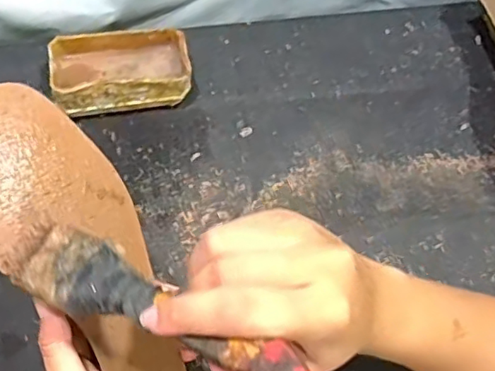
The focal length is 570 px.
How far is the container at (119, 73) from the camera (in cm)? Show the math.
Edges: (49, 78), (191, 65)
Real span ≈ 13.3 cm
Span in pixels = sqrt((191 - 49)^2 + (78 - 65)^2) = 143 px
Distance = focal length * real span / span in pixels = 570 * 13.3 / 143 = 53.0 cm
